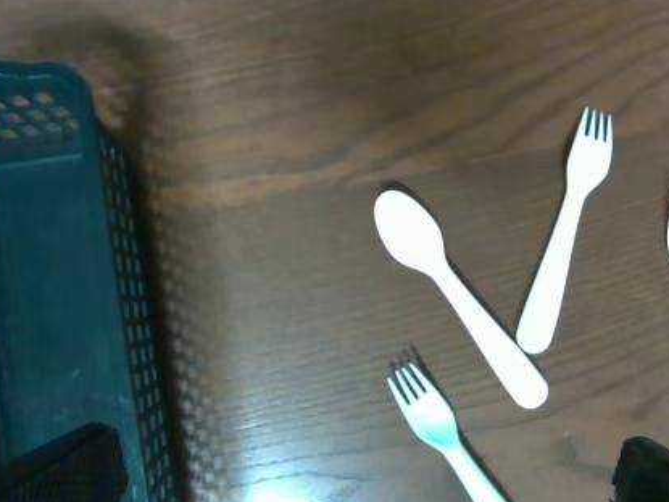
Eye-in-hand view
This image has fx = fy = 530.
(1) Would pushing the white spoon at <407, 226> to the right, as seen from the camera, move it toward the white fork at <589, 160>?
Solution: yes
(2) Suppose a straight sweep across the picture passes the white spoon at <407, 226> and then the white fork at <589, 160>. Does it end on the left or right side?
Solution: right
